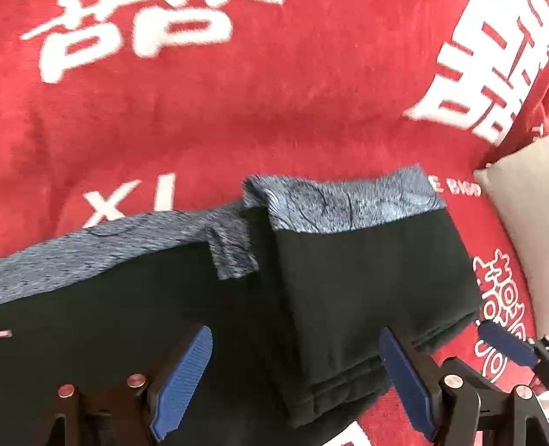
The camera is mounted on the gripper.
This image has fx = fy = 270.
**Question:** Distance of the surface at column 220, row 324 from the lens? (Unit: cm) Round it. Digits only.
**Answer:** 18

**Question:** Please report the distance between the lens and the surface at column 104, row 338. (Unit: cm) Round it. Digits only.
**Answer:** 15

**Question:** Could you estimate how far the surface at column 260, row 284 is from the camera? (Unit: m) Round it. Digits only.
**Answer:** 0.18

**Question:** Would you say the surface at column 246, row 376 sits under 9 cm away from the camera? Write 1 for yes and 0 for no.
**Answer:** 0

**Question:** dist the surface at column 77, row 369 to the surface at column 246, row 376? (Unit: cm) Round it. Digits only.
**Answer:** 13

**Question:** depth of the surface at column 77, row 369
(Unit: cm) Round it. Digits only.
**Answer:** 13

